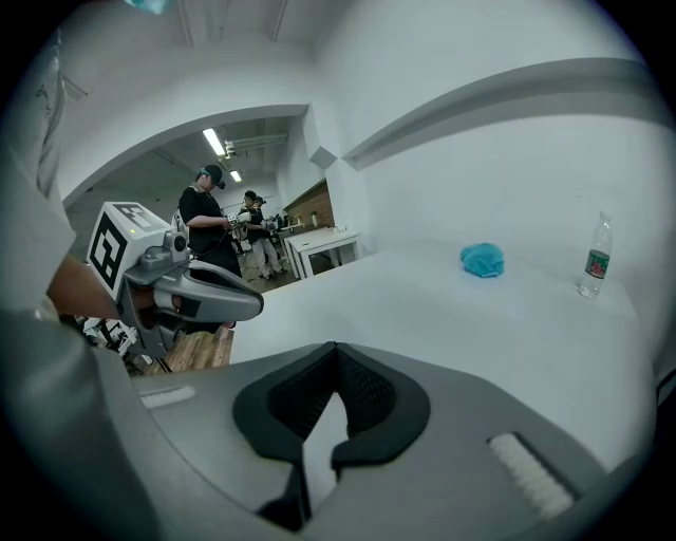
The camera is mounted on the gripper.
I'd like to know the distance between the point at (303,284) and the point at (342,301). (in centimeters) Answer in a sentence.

As the crow flies, the point at (303,284) to the point at (342,301) is 21.4 cm.

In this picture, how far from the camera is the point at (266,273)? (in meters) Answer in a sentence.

Along the camera's viewing axis, the point at (266,273) is 2.878 m out.

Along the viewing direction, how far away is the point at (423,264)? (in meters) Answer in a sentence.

The point at (423,264) sits 0.558 m from the camera.

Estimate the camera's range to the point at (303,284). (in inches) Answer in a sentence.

The z-distance from the camera to the point at (303,284) is 23.5 in.

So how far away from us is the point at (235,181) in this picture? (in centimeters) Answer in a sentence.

From the viewpoint of this photo, the point at (235,181) is 454.4 cm away.

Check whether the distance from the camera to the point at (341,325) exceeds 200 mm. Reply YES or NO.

YES

